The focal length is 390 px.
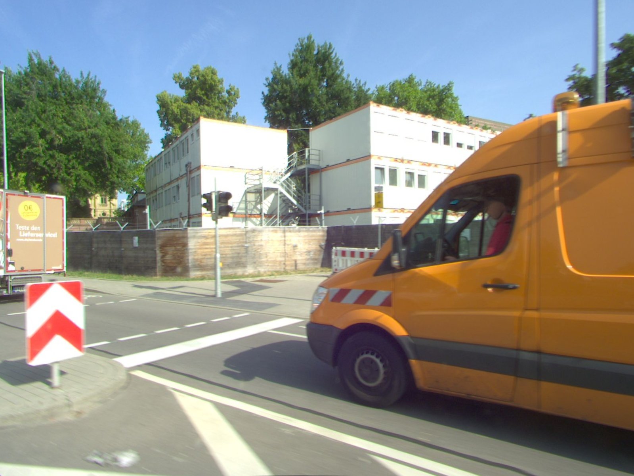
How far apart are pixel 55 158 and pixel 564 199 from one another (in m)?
33.9

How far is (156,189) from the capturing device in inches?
1345

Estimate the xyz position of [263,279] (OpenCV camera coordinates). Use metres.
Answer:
(-2.21, 1.62, 15.78)

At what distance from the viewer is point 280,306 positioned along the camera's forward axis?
9913mm

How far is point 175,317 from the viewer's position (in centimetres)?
842

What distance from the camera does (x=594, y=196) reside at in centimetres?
293

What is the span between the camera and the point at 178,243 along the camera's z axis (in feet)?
53.4

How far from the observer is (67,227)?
11348 mm

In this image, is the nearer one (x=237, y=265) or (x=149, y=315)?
(x=149, y=315)

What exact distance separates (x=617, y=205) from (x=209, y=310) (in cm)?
843

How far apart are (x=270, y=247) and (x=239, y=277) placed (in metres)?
2.63

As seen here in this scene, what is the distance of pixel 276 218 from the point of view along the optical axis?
26.4 m

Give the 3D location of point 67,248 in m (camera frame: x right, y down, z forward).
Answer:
(-7.46, 0.30, 11.29)

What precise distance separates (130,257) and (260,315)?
11301mm

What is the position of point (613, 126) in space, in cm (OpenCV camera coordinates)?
(215, -77, 295)

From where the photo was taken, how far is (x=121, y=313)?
8.87 metres

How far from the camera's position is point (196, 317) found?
8.50 m

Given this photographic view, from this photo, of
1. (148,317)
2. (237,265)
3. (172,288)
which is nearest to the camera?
(148,317)

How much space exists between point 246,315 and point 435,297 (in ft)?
20.5

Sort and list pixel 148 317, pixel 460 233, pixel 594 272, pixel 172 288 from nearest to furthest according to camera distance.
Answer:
pixel 594 272 < pixel 460 233 < pixel 148 317 < pixel 172 288

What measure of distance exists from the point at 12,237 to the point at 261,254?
9.50 meters

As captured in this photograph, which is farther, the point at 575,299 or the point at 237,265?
the point at 237,265

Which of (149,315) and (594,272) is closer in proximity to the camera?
(594,272)
